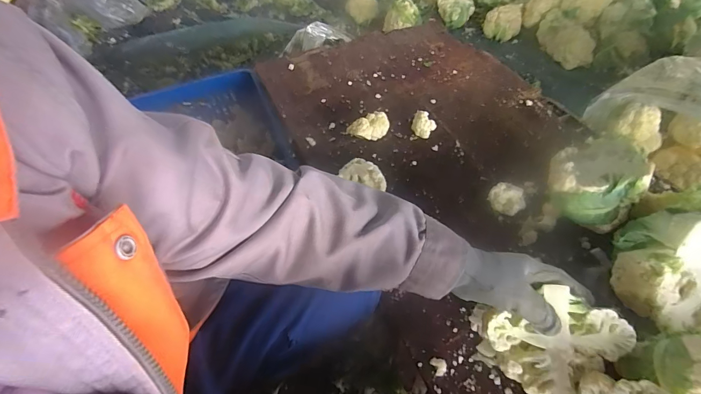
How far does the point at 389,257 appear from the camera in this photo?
1.142 ft

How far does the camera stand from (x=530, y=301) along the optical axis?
35.6cm

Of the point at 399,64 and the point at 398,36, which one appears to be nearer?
the point at 399,64

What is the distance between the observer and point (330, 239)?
336 millimetres

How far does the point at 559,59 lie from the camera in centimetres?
123.5

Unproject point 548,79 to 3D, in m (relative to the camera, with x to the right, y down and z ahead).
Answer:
(0.674, -0.400, 1.215)

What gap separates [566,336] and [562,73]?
1.147 m

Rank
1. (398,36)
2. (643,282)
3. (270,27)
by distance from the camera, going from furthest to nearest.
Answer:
(270,27) > (398,36) > (643,282)

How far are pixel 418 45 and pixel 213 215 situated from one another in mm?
761

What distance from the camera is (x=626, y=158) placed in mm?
497

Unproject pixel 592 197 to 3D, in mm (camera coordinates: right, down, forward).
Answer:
(312, 0, 460)

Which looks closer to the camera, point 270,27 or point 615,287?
point 615,287

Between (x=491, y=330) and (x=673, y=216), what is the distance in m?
0.250

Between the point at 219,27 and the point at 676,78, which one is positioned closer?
the point at 676,78

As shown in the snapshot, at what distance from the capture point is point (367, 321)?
2.447 feet

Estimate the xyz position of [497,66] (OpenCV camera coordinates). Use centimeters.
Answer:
(32.9, -29.0, 79.5)

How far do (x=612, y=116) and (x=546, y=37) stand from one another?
2.609ft

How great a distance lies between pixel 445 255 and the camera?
1.170 feet

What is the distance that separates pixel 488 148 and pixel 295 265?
1.531 ft

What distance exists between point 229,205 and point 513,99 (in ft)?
2.123

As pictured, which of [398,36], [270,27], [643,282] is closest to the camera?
[643,282]

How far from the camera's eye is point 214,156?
278 mm

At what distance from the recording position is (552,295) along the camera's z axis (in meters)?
0.376
